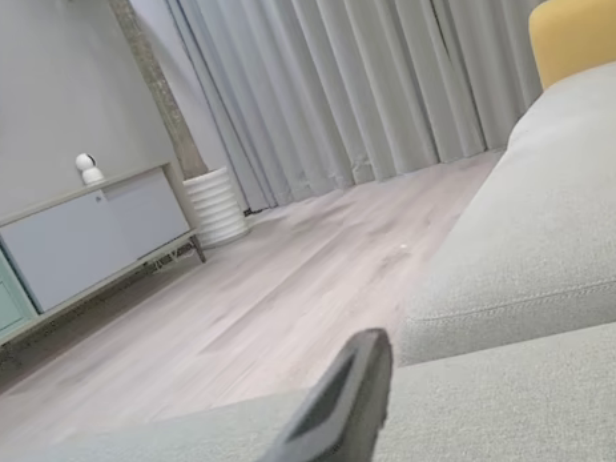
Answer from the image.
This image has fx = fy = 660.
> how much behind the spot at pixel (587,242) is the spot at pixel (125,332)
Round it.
2.0 meters
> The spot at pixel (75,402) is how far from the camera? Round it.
2.1 meters
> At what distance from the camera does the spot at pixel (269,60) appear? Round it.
4.2 meters
